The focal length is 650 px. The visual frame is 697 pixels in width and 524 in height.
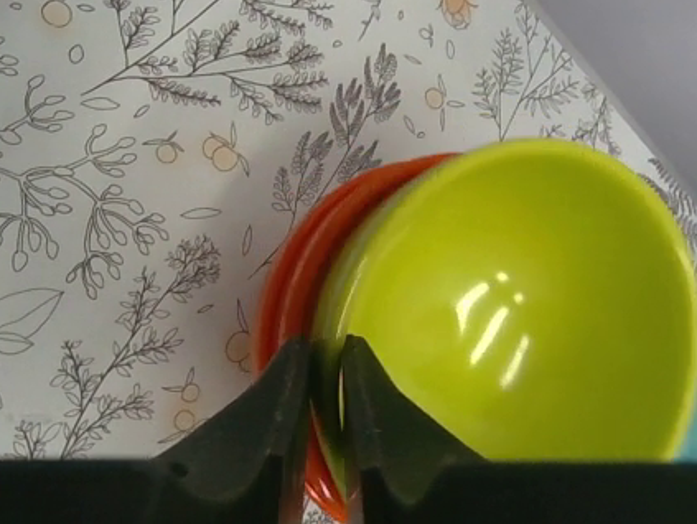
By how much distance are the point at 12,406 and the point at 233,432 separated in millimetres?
128

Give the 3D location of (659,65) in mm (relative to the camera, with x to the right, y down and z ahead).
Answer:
(171, -108, 358)

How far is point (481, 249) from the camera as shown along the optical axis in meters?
0.181

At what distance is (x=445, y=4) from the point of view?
0.936 ft

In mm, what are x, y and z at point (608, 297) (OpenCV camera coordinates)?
(73, 10, 184)

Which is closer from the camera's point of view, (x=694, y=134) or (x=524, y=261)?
(x=524, y=261)

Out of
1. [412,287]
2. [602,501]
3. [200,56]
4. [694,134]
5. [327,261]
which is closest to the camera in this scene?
[602,501]

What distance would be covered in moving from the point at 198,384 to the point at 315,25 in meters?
0.142

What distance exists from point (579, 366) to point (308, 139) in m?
0.125

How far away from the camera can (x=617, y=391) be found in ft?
0.605

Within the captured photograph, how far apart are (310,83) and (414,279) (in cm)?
10.6

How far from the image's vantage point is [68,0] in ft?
0.675

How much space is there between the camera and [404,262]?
0.565 ft

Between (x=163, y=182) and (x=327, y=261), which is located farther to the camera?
(x=163, y=182)

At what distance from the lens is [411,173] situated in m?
0.168

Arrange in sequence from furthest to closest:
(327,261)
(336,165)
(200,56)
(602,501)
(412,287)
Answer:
(336,165), (200,56), (412,287), (327,261), (602,501)

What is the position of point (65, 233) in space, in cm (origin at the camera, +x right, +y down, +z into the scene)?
(-8.8, -0.9, 19.8)

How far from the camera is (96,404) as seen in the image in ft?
0.645

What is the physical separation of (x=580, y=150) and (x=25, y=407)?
0.168 metres

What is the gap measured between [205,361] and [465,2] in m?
0.195

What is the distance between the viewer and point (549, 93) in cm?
31.1

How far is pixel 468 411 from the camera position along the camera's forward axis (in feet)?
0.626

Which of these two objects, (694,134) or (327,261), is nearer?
(327,261)
